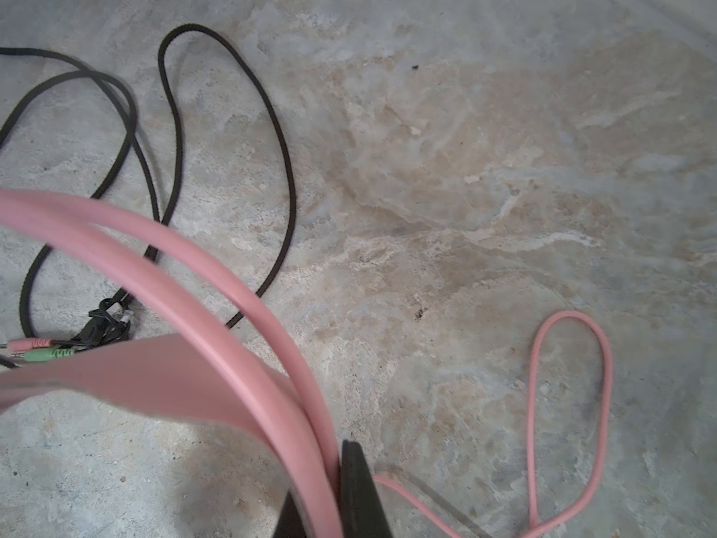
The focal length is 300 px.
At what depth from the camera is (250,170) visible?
233 millimetres

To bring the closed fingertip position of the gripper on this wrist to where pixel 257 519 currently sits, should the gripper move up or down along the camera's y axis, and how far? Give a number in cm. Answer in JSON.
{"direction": "down", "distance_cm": 10.3}

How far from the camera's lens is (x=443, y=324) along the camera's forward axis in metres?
0.22

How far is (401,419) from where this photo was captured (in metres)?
0.20

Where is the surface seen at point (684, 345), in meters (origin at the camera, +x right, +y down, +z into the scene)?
(0.215, 0.048, 0.219)

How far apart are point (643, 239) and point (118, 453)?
15.62 inches

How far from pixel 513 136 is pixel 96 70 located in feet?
1.11

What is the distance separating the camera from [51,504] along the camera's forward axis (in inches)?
7.31

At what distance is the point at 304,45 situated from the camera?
25.2cm

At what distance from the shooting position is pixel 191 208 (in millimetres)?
226

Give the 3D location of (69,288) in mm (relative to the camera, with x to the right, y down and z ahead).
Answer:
(-223, 13, 213)

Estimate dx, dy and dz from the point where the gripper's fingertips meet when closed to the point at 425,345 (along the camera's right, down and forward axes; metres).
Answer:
(0.055, -0.005, 0.123)

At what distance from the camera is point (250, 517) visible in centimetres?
19.0

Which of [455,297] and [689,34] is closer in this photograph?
[455,297]

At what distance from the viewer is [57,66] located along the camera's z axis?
24.4cm

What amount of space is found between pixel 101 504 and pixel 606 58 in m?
0.48

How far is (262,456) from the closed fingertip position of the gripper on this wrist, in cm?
13.7

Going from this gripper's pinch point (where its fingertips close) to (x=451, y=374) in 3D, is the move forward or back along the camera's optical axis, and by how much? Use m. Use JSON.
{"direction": "forward", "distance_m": 0.121}

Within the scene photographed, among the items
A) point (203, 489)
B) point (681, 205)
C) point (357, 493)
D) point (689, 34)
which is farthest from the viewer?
point (689, 34)

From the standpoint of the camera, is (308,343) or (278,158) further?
(278,158)

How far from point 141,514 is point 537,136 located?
0.38 metres

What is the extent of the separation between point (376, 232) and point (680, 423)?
22.9 cm

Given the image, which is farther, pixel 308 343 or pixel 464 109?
pixel 464 109

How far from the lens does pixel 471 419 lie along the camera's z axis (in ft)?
0.68

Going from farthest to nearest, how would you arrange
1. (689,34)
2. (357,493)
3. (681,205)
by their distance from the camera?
(689,34) > (681,205) > (357,493)

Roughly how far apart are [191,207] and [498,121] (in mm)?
242

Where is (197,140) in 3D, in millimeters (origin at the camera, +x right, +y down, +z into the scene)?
(-129, -95, 236)
